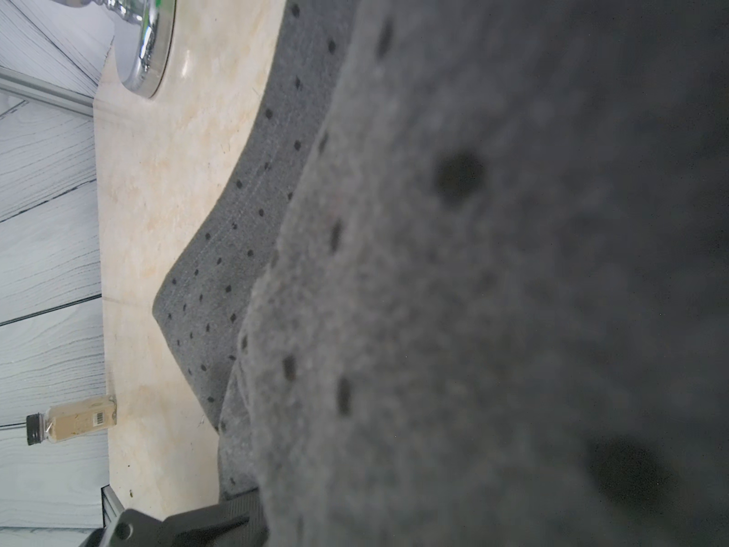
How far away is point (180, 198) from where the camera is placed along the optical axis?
28.5 centimetres

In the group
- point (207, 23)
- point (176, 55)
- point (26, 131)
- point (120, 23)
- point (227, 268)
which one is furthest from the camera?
point (26, 131)

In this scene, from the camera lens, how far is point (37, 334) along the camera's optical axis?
501 millimetres

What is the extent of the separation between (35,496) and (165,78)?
685 millimetres

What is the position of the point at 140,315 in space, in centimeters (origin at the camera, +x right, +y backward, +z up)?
(-29.2, -37.7, -5.1)

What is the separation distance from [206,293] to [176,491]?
10.57 inches

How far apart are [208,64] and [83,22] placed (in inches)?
15.86

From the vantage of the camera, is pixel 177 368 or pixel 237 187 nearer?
pixel 237 187

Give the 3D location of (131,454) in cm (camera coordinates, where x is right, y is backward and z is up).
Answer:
(-34.4, -41.9, -24.8)

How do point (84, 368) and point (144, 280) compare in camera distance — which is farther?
point (84, 368)

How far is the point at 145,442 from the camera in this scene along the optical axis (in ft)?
1.23

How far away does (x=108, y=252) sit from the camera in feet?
1.63

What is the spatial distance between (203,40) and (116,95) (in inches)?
12.56

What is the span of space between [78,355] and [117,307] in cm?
19.0

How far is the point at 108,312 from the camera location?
1.658 feet

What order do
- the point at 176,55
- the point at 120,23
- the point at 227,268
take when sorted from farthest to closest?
the point at 120,23 > the point at 176,55 > the point at 227,268

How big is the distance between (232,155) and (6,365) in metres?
0.61

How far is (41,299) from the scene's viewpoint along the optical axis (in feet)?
1.67

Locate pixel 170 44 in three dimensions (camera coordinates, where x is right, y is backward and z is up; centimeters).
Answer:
(-18.8, -29.1, 20.6)

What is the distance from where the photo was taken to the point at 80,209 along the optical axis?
0.56m

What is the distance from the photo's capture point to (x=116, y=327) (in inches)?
18.20

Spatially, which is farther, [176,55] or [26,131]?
[26,131]

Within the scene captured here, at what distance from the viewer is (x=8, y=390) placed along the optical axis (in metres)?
0.47
